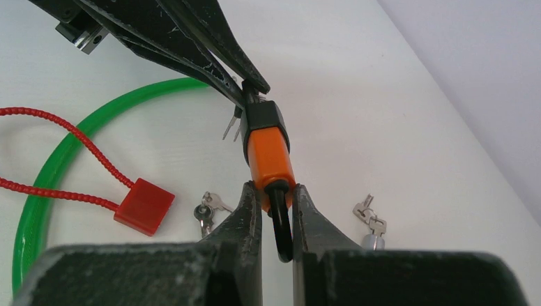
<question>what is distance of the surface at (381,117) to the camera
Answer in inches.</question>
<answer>approx. 17.5 inches</answer>
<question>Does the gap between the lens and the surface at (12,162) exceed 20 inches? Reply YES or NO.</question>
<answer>NO</answer>
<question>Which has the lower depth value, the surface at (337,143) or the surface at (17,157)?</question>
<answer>the surface at (17,157)</answer>
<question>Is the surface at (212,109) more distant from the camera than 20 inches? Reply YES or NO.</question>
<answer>NO</answer>
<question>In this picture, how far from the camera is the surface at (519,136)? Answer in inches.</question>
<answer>approx. 19.5 inches</answer>
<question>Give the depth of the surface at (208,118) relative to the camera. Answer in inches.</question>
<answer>approx. 12.2 inches</answer>
